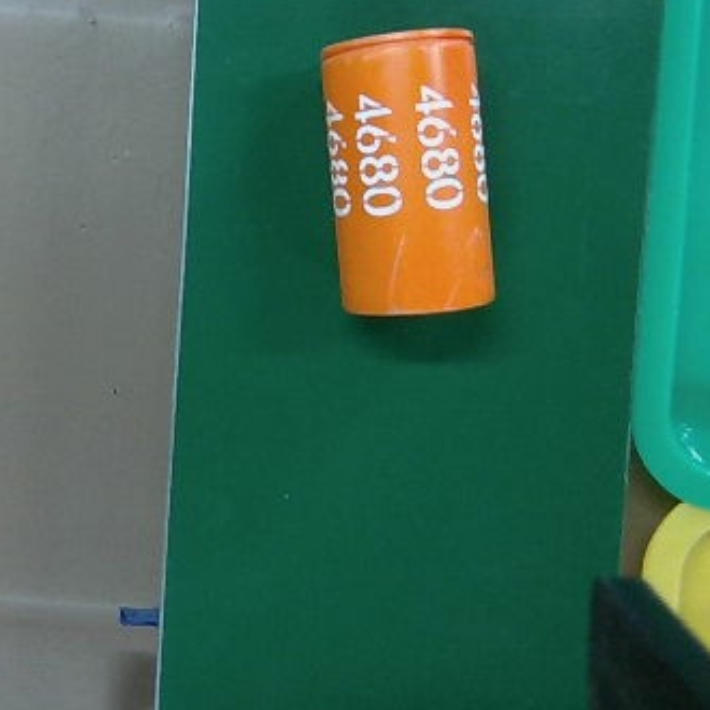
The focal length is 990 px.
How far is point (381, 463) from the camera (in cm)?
32.4
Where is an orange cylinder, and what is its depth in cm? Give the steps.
Location: (405, 128)
Edge pixels: (397, 34), (419, 313)
Size in the image = √((419 − 397)² + (313 − 34)²) = 280 px
Actual size ≈ 8.2 cm
Depth = focal length × actual size ÷ size in the image = 990 × 8.2 ÷ 280 = 29.0 cm
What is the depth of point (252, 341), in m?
0.322
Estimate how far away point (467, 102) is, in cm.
29.5
